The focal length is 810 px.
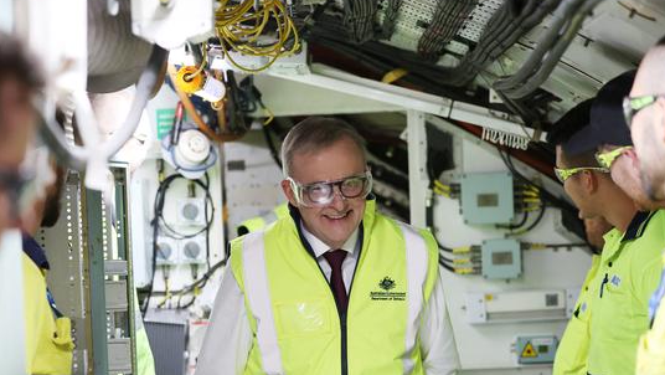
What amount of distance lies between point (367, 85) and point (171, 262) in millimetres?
2029

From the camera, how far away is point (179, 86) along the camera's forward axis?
3.82 meters

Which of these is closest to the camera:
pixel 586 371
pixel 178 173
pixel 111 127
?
pixel 111 127

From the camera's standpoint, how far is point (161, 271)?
218 inches

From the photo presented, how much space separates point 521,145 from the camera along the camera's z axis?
4.17m

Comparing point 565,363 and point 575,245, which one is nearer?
point 565,363

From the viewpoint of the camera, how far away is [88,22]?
170 centimetres

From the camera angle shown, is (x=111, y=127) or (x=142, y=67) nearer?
(x=142, y=67)

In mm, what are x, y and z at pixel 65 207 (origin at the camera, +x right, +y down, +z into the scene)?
(-903, 69, 2738)

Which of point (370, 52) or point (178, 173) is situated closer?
point (370, 52)

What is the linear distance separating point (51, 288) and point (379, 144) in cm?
392

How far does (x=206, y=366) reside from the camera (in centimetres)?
272

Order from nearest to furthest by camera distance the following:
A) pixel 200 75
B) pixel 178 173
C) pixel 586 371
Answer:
pixel 586 371
pixel 200 75
pixel 178 173

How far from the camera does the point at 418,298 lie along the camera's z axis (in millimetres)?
2727

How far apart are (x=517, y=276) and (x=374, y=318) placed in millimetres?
2192

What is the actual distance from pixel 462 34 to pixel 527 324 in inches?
78.7

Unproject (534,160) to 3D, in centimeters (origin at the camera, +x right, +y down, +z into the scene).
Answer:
(113, -15, 457)

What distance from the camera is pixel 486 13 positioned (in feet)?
9.61

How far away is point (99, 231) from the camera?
109 inches

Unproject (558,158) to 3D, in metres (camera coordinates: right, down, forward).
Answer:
(0.82, -0.11, 2.95)

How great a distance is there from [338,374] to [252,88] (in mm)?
2697

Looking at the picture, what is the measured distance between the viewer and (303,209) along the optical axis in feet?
9.18

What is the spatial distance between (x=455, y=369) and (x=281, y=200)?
10.5ft
